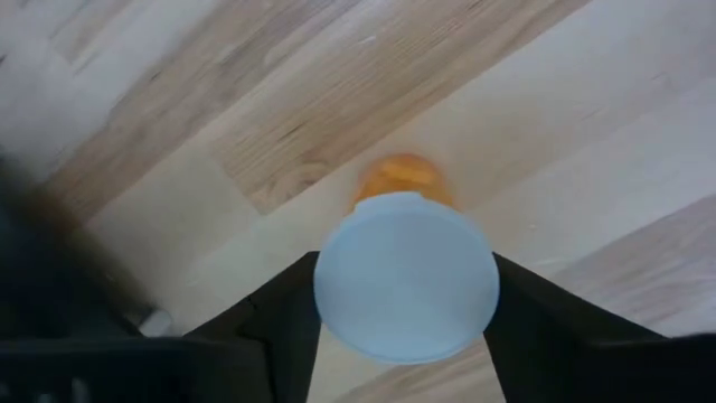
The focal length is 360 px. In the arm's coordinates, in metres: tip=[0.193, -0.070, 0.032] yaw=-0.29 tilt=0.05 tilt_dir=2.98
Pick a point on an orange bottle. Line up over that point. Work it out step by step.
Orange bottle: pixel (404, 269)
Spot straight below the gripper: (395, 268)
Gap right in the picture: about 0.001 m
Gap up in the picture: about 0.014 m
Picture right, in the arm's axes = (cos(yaw), sin(yaw)) = (cos(-0.29), sin(-0.29)) = (0.958, -0.286)
Picture up, in the arm's axes = (-sin(yaw), cos(yaw)) = (0.286, 0.958)
Move = gap right * picture right + gap up * picture up = 0.001 * (0.958, -0.286) + 0.014 * (0.286, 0.958) = (0.005, 0.013) m
New position = tip + move = (0.193, -0.070) + (0.005, 0.013) = (0.198, -0.057) m
Length of the move = sqrt(0.005^2 + 0.013^2) = 0.014 m
Lined up already (within 0.02 m)? 0.014 < 0.02, so yes
